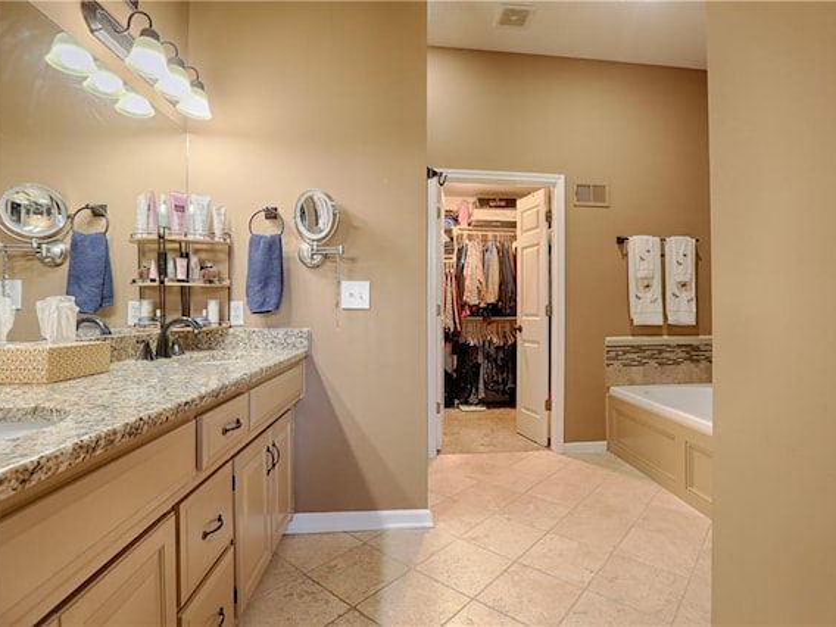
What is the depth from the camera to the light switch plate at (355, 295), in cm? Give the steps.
Edge pixels: (339, 295), (370, 295)
Physical size parallel to the image plane ≈ 15.5 cm
Size in pixels = 370 − 339 = 31 px
Focal length ≈ 410 px
Depth = focal length × physical size / size in pixels = 410 × 15.5 / 31 = 205.0 cm
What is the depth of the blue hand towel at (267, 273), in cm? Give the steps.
Edge pixels: (264, 234), (264, 313)
Physical size parallel to the image plane ≈ 37.9 cm
Size in pixels = 313 − 234 = 79 px
Depth = focal length × physical size / size in pixels = 410 × 37.9 / 79 = 196.7 cm
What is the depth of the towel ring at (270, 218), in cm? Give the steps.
Edge pixels: (248, 223), (284, 223)
Physical size parallel to the image plane ≈ 17.8 cm
Size in pixels = 284 − 248 = 36 px
Depth = focal length × physical size / size in pixels = 410 × 17.8 / 36 = 202.7 cm
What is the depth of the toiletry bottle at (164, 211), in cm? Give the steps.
Edge pixels: (163, 194), (163, 231)
Physical size parallel to the image plane ≈ 16.1 cm
Size in pixels = 231 − 194 = 37 px
Depth = focal length × physical size / size in pixels = 410 × 16.1 / 37 = 178.4 cm
